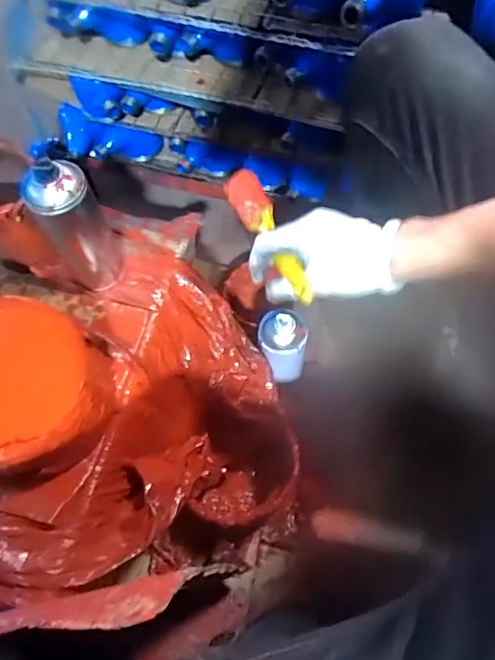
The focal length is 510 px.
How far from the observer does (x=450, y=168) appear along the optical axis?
1.404ft

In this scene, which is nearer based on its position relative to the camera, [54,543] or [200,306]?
[54,543]

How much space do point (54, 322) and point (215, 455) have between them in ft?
1.029

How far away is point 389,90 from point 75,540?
1.670ft

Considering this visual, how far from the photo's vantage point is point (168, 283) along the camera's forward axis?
614 mm

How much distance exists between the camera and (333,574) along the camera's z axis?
67.4 cm

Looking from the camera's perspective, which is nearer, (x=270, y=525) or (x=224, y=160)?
(x=270, y=525)

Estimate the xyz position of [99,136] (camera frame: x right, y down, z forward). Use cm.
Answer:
(-24.3, -31.9, 83.6)

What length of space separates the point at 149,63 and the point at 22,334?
1.477 ft

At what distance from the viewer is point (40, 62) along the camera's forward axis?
2.354ft

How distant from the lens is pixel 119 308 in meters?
0.593

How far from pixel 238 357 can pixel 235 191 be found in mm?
217

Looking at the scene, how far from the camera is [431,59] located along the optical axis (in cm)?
41.7

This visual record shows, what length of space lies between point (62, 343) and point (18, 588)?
0.765 feet

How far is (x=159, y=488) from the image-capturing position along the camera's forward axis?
1.814ft

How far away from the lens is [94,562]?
512mm

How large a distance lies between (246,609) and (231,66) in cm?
71.6

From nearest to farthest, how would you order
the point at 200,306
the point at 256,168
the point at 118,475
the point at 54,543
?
the point at 54,543 < the point at 118,475 < the point at 200,306 < the point at 256,168

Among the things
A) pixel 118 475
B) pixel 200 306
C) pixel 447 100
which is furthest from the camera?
pixel 200 306

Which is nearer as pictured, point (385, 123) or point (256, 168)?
point (385, 123)

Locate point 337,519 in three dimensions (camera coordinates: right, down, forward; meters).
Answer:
(0.124, 0.262, 0.702)

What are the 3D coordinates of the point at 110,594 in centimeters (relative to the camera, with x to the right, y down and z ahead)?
(-8.1, 15.7, 30.1)

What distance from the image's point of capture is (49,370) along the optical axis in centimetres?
48.3
